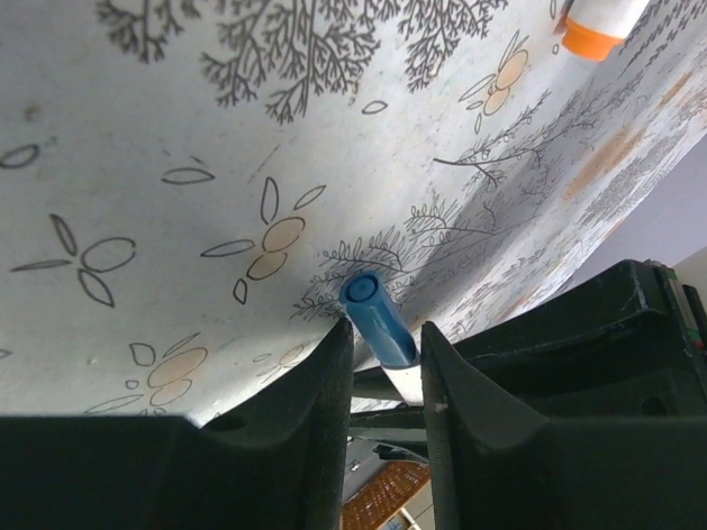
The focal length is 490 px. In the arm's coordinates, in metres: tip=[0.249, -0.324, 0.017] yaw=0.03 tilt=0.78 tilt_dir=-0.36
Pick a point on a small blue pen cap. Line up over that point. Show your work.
Small blue pen cap: pixel (370, 310)
Spot straight below the gripper: (367, 304)
Gap right in the image ≈ -0.005 m
Gap up in the image ≈ 0.023 m
Image right, in the arm's axes = (cos(yaw), sin(yaw)) = (cos(0.03), sin(0.03)) = (1.000, 0.030)
Image up, in the arm's axes = (-sin(yaw), cos(yaw)) = (-0.030, 1.000)
Move = gap right × image right + gap up × image up = -0.005 × (1.000, 0.030) + 0.023 × (-0.030, 1.000) = (-0.006, 0.023) m
Target = tip + move = (0.249, -0.324) + (-0.006, 0.023) = (0.243, -0.301) m
Distance to move = √((-0.006)² + 0.023²) = 0.024 m
Already lined up (within 0.02 m)? 0.024 ≥ 0.02, so no
